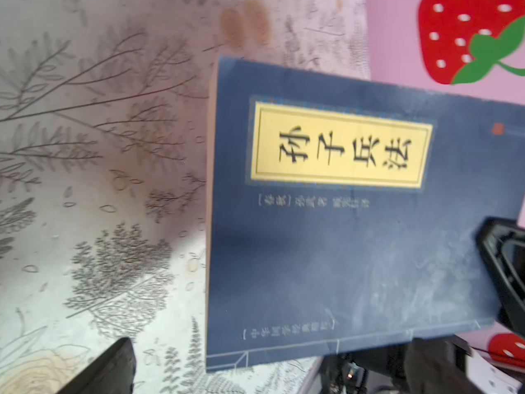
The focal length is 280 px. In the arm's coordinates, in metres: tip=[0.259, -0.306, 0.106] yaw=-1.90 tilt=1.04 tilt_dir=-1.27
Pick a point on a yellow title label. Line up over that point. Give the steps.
Yellow title label: pixel (341, 146)
Spot straight below the gripper: (120, 302)
Offset right in the picture ≈ 0.040 m
Offset up in the picture ≈ 0.073 m
Picture right, in the arm's axes = (cos(yaw), sin(yaw)) = (cos(-1.90), sin(-1.90)) = (-0.323, -0.946)
Picture up, in the arm's axes = (-sin(yaw), cos(yaw)) = (0.946, -0.323)
Move = offset right * picture right + offset up * picture up = 0.040 * (-0.323, -0.946) + 0.073 * (0.946, -0.323) = (0.056, -0.061) m
New position = tip + move = (0.259, -0.306) + (0.056, -0.061) = (0.315, -0.367) m
Length of the move = sqrt(0.056^2 + (-0.061)^2) = 0.083 m
Lined up before moving (within 0.02 m)? 0.083 >= 0.02, so no
